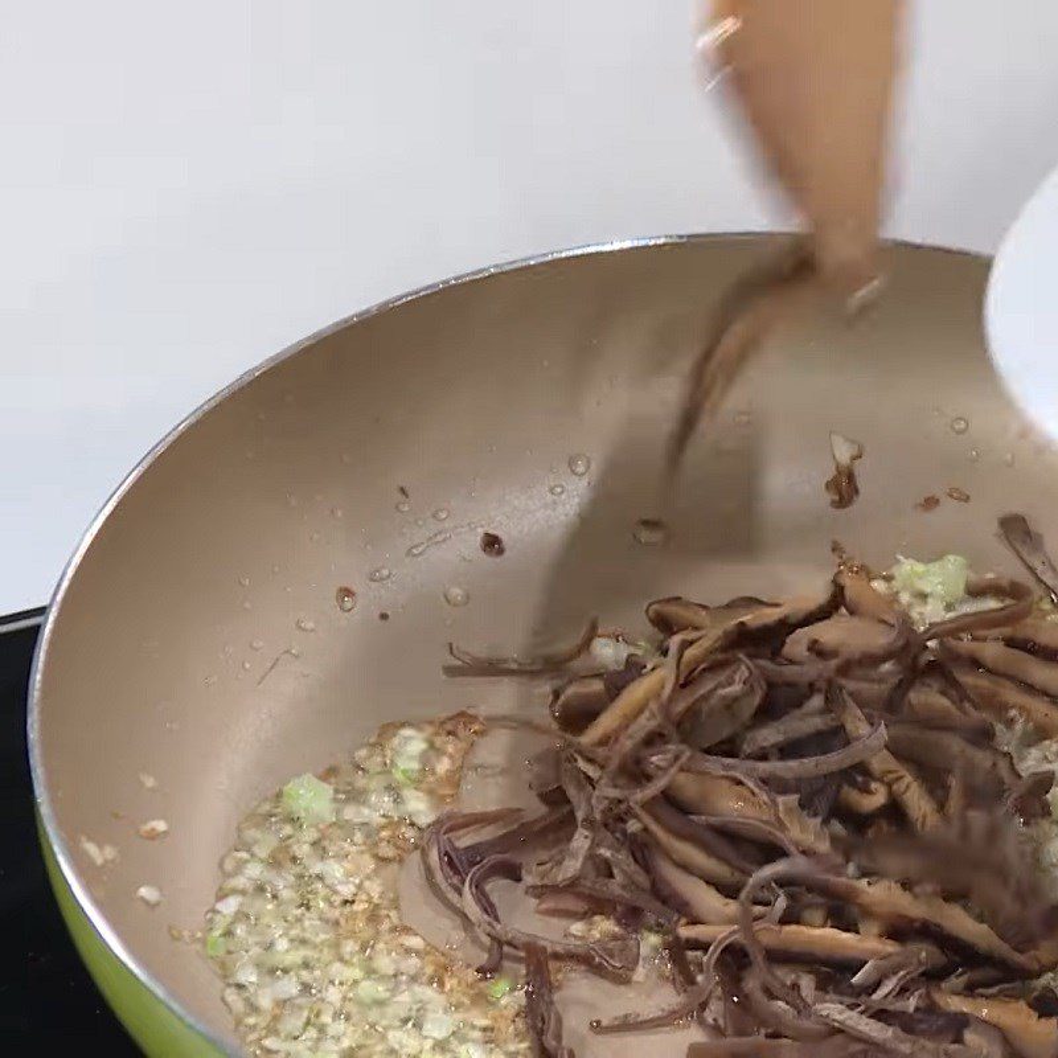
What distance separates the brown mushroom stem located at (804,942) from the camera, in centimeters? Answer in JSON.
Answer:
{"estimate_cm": 41.3}
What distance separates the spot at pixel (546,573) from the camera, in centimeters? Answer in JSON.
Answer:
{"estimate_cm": 48.6}
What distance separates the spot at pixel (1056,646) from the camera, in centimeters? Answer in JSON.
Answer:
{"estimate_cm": 45.9}
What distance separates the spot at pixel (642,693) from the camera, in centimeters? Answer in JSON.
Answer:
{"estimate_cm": 44.7}
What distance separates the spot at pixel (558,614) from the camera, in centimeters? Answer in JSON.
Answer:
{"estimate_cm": 48.1}
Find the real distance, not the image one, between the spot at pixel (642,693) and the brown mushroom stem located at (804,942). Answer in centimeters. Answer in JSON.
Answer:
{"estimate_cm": 6.5}
